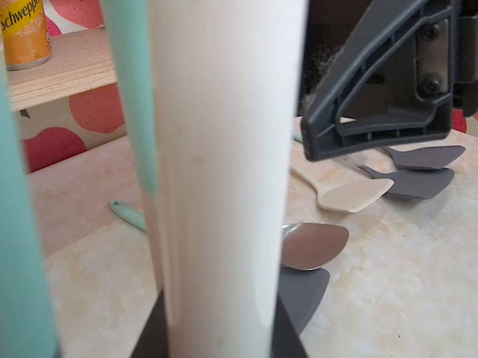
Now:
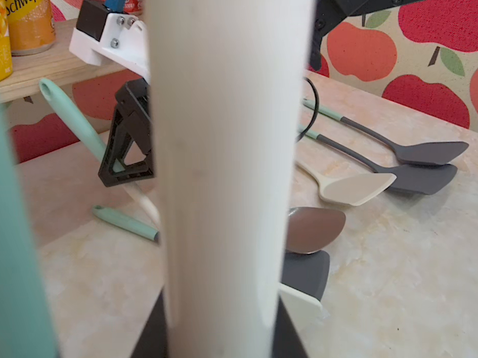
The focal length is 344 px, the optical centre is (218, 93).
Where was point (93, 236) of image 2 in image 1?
[91, 249]
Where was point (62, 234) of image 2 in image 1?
[59, 248]
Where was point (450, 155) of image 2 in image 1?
[447, 159]
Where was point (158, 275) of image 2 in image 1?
[154, 287]
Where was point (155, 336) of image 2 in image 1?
on the gripper
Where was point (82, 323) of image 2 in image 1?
[79, 338]
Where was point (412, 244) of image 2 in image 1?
[411, 250]
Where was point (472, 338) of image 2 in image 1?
[474, 343]
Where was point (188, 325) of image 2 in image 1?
on the gripper
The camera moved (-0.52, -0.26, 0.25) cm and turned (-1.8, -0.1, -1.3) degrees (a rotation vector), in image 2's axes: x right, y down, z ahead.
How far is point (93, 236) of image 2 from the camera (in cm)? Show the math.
In image 1: (91, 249)
Lens distortion: small, but non-square pixels can throw off triangulation
Estimated depth ≈ 44.0 cm
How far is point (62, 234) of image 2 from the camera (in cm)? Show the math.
In image 1: (59, 248)
Lens distortion: small, but non-square pixels can throw off triangulation
Estimated depth ≈ 44.2 cm
